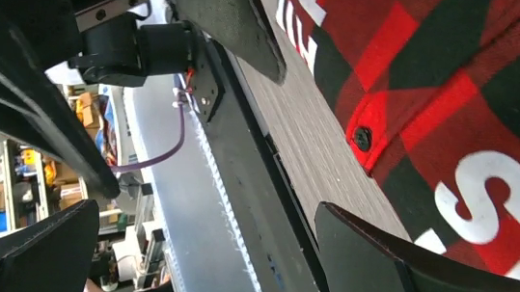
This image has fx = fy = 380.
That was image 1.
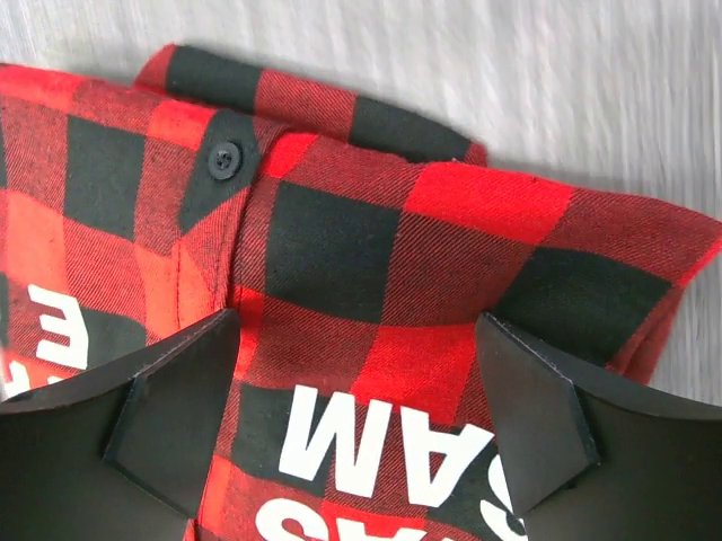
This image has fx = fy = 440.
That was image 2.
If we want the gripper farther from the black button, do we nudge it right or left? right
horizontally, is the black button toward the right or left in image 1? right
